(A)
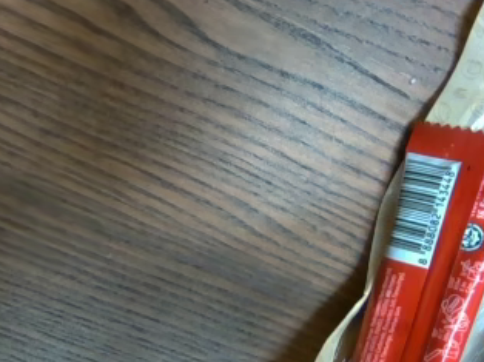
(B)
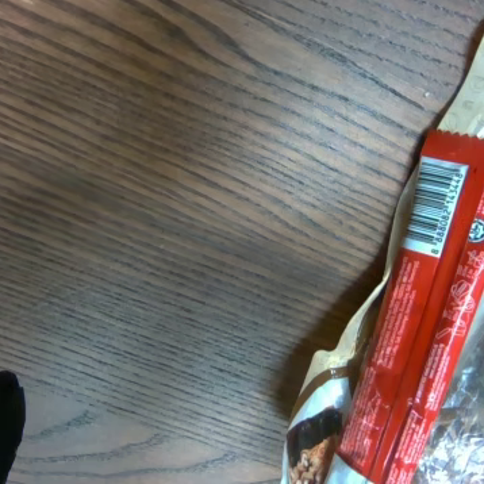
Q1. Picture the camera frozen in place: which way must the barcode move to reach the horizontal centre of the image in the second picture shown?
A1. left

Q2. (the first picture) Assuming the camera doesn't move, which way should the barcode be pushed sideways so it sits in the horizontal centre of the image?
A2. left

